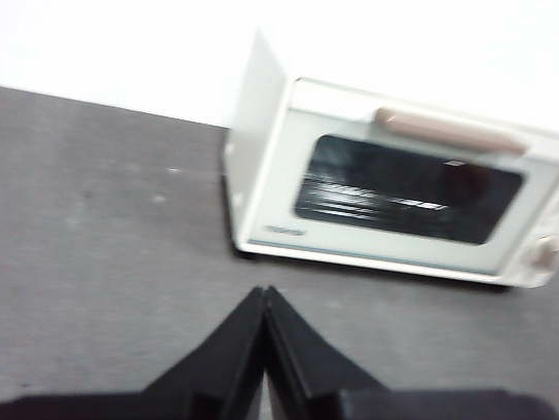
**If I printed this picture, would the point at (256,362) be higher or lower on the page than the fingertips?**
lower

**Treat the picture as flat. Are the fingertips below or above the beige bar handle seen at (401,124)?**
below

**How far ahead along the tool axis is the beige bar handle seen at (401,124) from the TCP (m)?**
0.278

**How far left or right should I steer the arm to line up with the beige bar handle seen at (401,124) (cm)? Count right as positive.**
11.2

